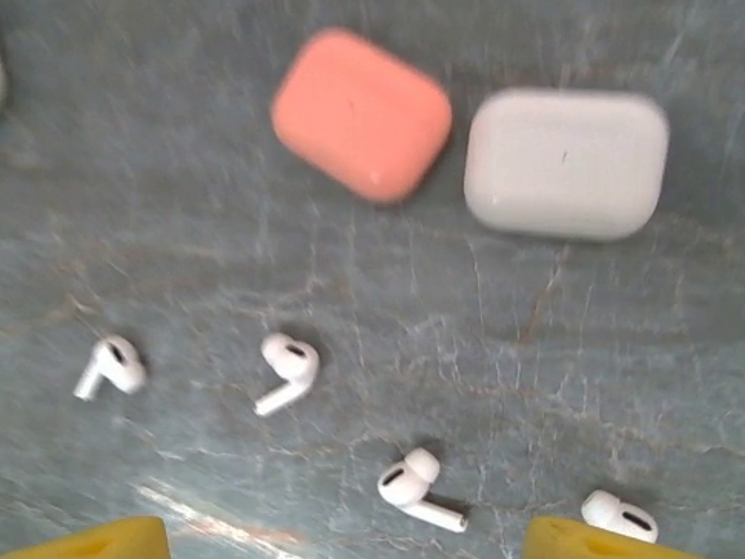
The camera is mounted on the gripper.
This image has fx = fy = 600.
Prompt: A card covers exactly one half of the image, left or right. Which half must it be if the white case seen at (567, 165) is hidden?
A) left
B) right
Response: B) right

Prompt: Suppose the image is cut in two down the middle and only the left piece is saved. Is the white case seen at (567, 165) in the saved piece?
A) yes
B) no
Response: B) no

